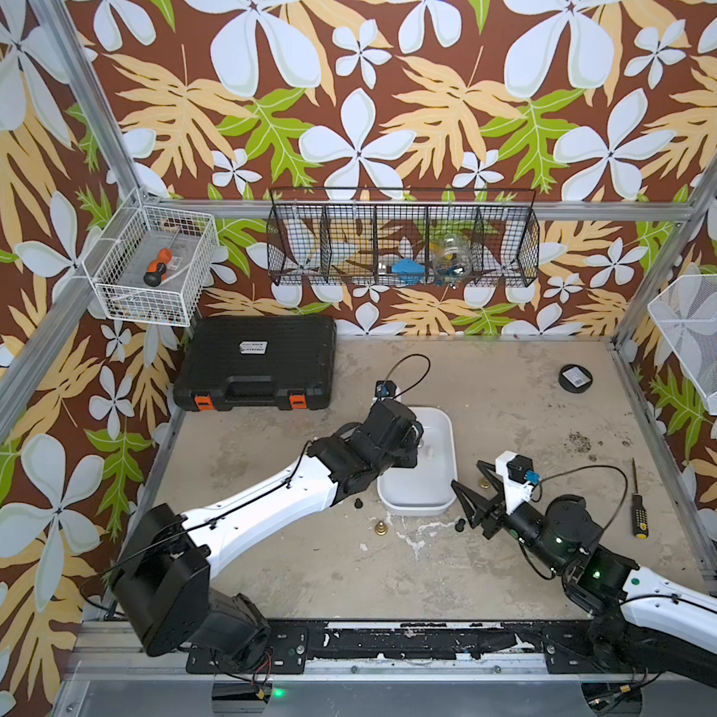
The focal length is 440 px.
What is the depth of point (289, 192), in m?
0.940
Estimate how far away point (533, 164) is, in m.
0.890
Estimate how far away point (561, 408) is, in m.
1.088
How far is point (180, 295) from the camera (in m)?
0.775
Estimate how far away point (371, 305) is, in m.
1.188
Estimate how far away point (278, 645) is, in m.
0.759
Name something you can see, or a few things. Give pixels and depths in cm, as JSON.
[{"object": "black wire basket", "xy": [357, 235], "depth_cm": 101.0}, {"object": "black round tape disc", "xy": [574, 377], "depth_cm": 112.7}, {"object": "blue object in basket", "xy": [408, 270], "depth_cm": 95.9}, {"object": "yellow black screwdriver", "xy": [638, 512], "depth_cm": 89.2}, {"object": "black tool case", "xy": [224, 362], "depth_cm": 110.7}, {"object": "black base rail", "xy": [562, 647], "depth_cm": 75.8}]
